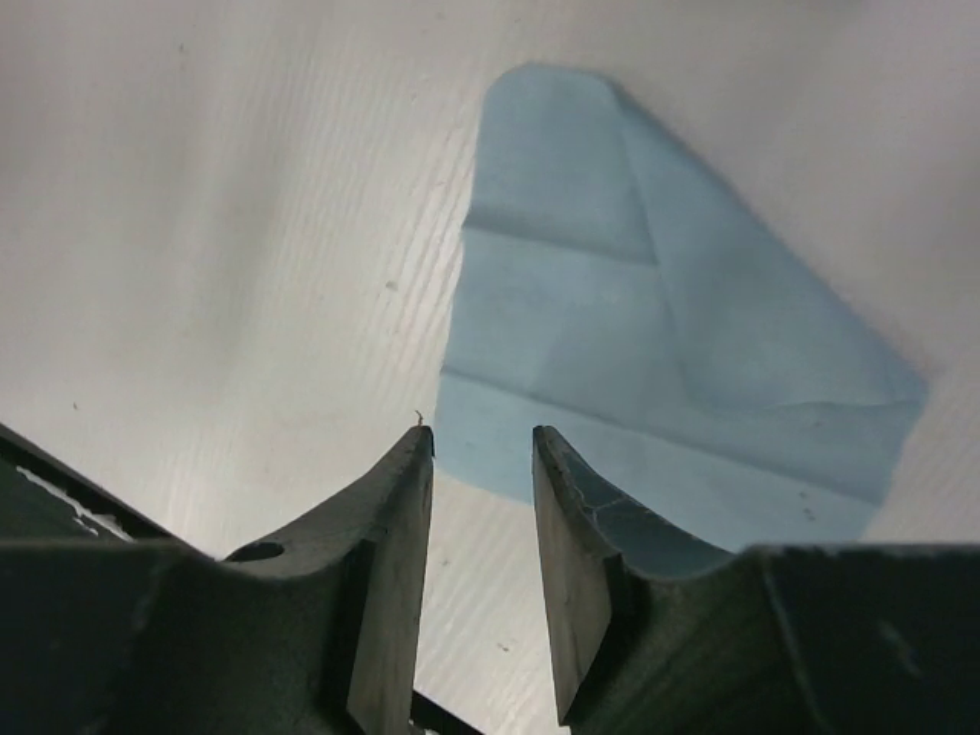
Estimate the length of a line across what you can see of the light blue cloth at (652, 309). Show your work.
True span ≈ 13.0 cm
Edges: (463, 265), (913, 372)
Span in pixels = √((913 − 463)² + (372 − 265)²) = 463 px
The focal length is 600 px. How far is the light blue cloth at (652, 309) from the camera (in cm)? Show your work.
Distance = focal length × true span ÷ span in pixels = 600 × 13.0 ÷ 463 = 16.8 cm
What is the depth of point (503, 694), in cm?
23.1
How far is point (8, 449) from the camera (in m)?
0.280
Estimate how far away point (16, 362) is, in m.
0.263
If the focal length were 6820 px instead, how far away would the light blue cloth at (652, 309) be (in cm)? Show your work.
Distance = focal length × true span ÷ span in pixels = 6820 × 13.0 ÷ 463 = 191.5 cm
